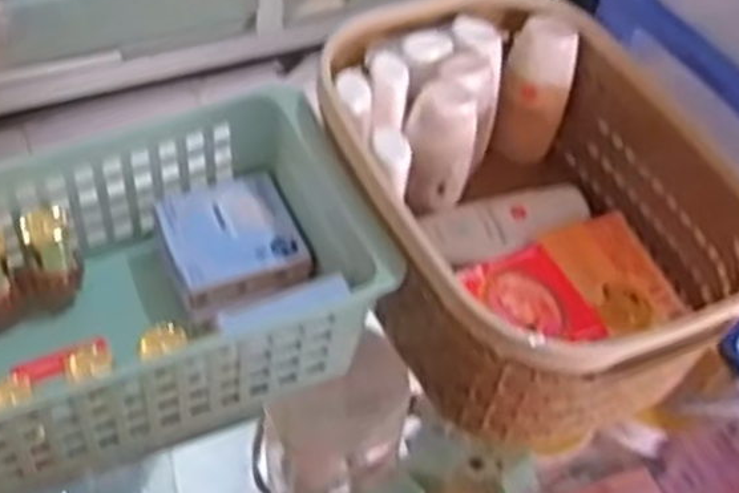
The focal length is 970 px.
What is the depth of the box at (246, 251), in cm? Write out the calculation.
Edges: (169, 263), (295, 221)
Real size: about 7.0 cm
Size in the image = sqrt((295 - 169)^2 + (263 - 221)^2) = 133 px
Depth = focal length * real size / size in the image = 970 * 7.0 / 133 = 51.1 cm
